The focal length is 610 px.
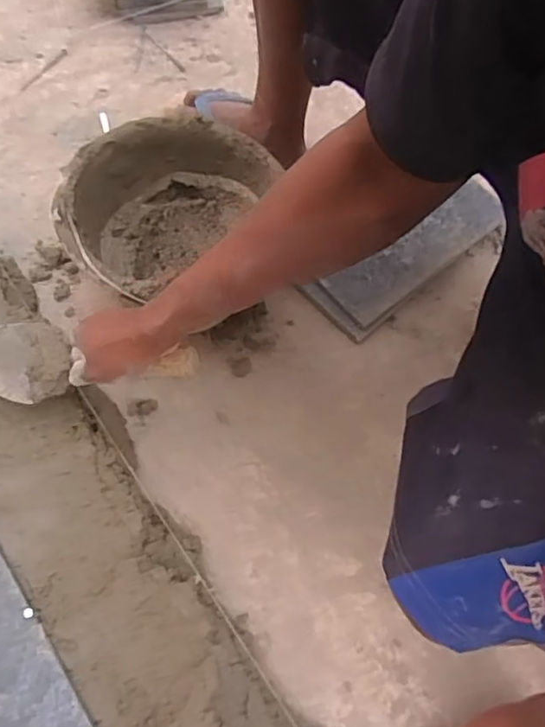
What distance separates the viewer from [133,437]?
0.73 meters

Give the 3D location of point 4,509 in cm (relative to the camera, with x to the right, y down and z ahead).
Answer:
(-27.8, 15.2, 61.9)

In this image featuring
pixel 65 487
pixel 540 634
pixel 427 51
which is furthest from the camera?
pixel 65 487

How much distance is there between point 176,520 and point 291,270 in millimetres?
360

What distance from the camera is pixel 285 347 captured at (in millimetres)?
792

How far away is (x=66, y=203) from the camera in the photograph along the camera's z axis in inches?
25.36

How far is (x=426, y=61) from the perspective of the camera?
300mm

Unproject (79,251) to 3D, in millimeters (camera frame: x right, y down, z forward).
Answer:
(-201, -114, 626)

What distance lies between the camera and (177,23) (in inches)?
40.56

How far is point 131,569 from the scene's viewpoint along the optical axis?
605 millimetres

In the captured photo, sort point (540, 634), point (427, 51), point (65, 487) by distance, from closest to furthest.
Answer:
point (427, 51)
point (540, 634)
point (65, 487)

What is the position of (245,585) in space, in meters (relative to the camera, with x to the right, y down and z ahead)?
(-0.032, 0.246, 0.668)

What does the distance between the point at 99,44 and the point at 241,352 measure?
59.7 centimetres

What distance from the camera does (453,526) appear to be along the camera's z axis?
0.39 meters

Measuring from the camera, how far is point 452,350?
32.33 inches

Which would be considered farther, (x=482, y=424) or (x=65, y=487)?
(x=65, y=487)

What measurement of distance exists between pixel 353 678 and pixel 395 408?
1.015ft

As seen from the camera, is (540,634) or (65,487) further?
(65,487)

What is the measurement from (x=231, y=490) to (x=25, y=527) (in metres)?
0.23

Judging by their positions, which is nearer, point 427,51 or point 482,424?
point 427,51

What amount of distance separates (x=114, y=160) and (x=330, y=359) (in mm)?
356

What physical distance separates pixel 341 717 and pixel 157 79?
92.2 centimetres

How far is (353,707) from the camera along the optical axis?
629 millimetres
